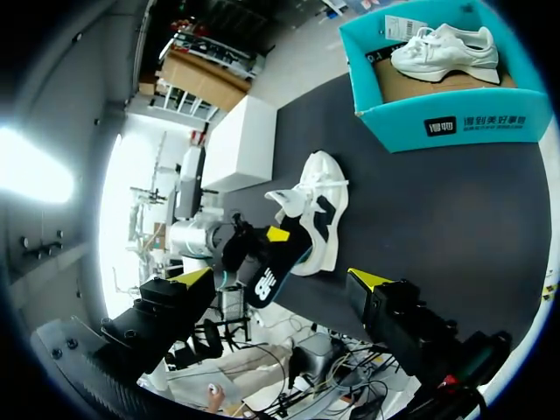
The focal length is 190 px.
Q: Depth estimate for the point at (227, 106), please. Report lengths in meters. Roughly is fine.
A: 3.25 meters
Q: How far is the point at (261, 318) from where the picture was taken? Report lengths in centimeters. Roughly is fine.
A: 174 centimeters
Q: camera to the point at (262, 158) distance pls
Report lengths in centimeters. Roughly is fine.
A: 61 centimeters
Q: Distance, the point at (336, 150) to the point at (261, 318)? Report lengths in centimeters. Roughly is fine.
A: 193 centimeters
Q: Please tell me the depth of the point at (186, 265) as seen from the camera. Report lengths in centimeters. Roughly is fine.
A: 47 centimeters
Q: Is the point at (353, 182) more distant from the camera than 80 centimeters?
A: No
